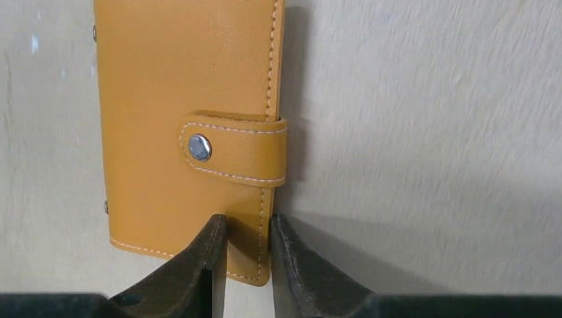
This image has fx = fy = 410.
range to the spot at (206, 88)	13.7 centimetres
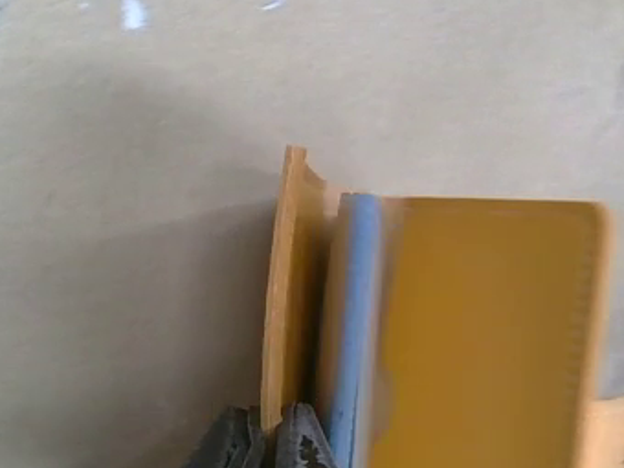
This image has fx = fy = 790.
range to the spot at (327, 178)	20.3 centimetres
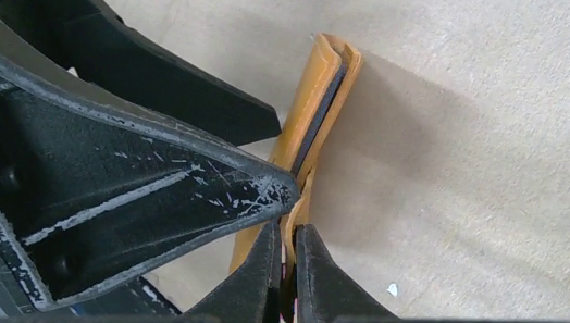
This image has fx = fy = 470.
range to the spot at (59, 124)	12.8 centimetres
